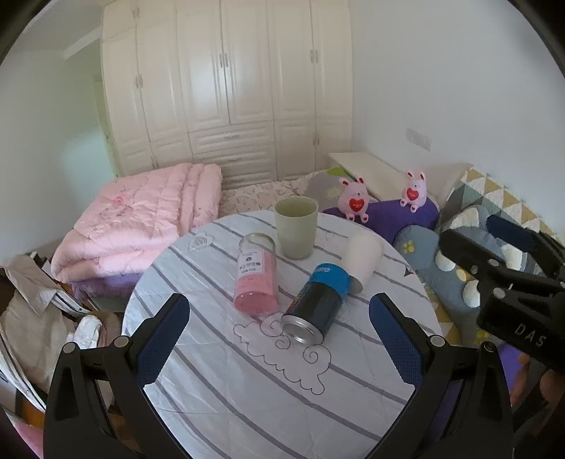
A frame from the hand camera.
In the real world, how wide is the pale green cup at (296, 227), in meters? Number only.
0.071
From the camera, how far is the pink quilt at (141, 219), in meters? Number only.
0.895
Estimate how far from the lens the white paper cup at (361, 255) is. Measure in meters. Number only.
0.336
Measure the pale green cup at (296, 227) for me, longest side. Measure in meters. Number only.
0.122
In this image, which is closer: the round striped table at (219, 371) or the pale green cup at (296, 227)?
round striped table
